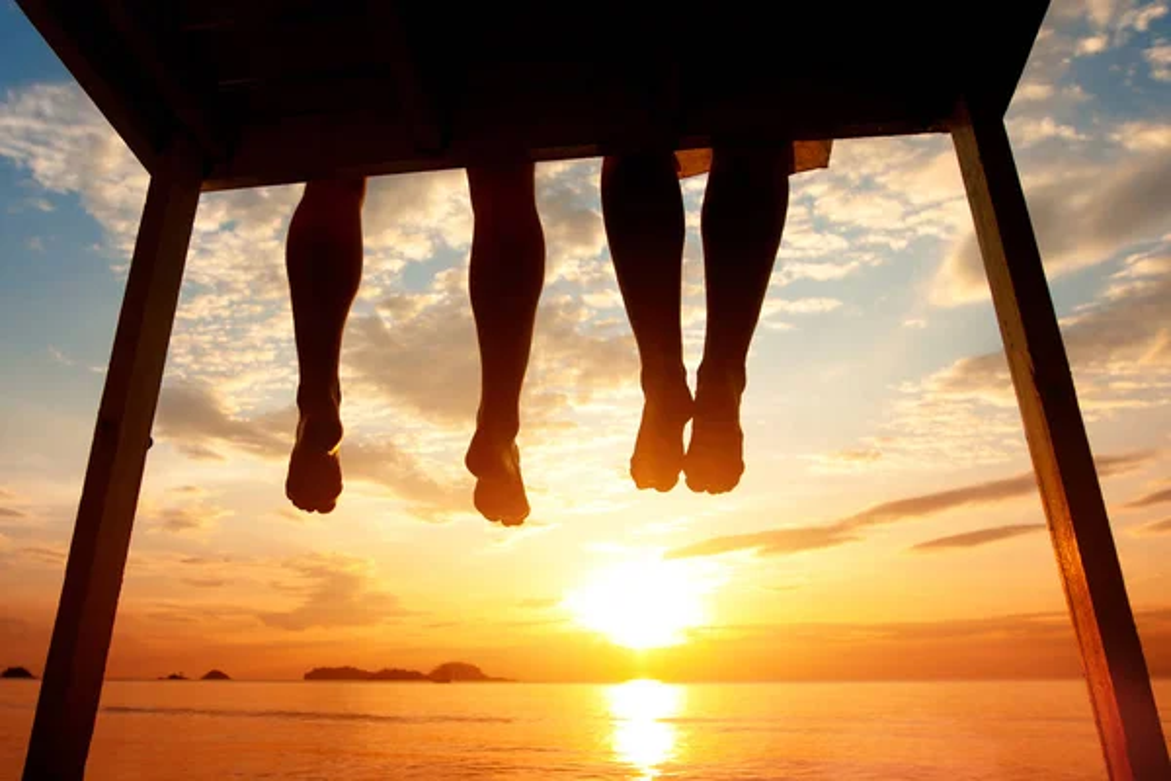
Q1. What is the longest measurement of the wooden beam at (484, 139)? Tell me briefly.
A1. That's around 1.12 m.

